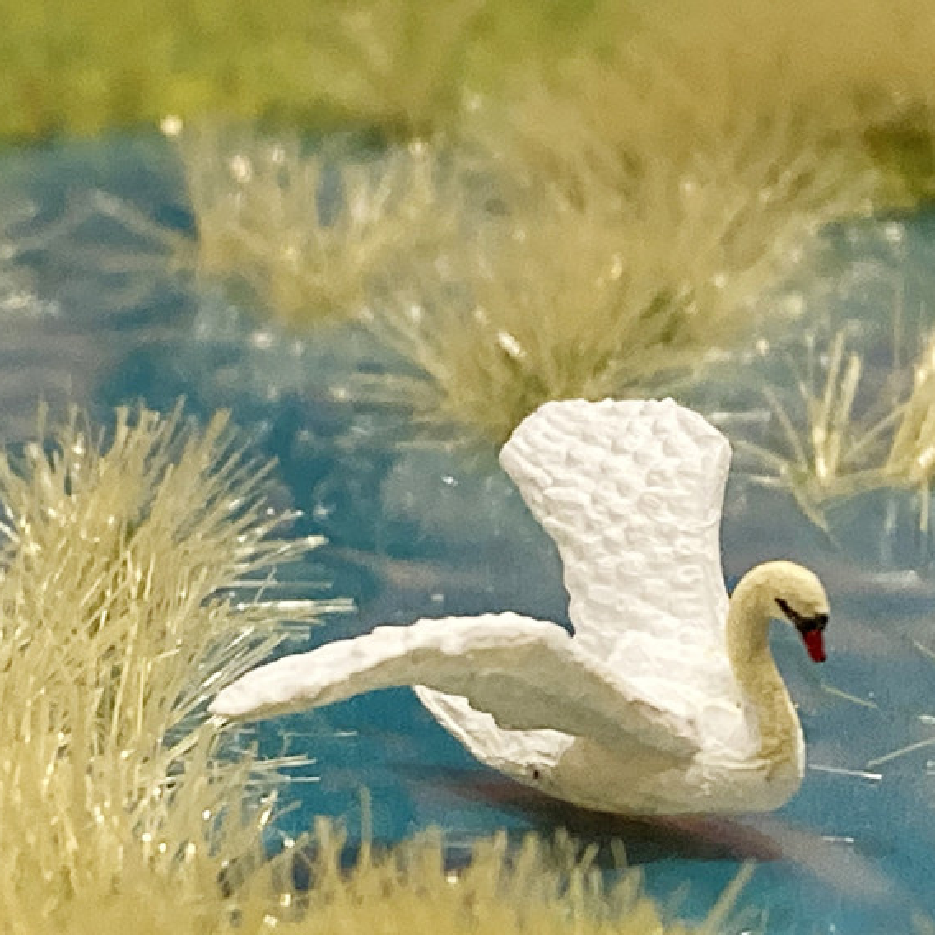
What's the z-distance of the white swan figurine from the camera in centimetres?
Answer: 8.7
